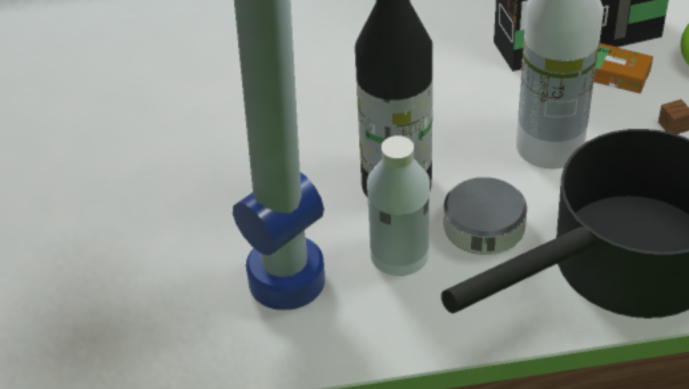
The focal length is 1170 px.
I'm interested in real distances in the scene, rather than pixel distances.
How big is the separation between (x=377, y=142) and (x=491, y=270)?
219 millimetres

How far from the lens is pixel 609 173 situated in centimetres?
119.8

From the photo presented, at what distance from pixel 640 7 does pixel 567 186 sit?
0.330 m

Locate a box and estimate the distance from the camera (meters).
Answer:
(623, 68), 1.343 meters

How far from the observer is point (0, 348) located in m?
1.127

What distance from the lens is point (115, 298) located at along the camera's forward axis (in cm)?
116.4

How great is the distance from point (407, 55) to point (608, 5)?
37.0cm

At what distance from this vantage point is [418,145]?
1.178m

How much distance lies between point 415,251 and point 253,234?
0.167 meters

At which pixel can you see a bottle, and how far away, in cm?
[560, 48], 114.7 cm

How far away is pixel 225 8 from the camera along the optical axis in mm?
1496

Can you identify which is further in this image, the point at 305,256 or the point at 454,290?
the point at 305,256

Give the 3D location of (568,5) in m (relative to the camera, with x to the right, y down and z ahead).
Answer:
(0.216, -0.182, 1.123)

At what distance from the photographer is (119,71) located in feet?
4.646

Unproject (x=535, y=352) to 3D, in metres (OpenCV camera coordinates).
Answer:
(0.179, 0.148, 1.092)

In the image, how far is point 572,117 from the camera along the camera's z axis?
1.214m

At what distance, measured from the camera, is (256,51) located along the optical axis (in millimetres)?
924
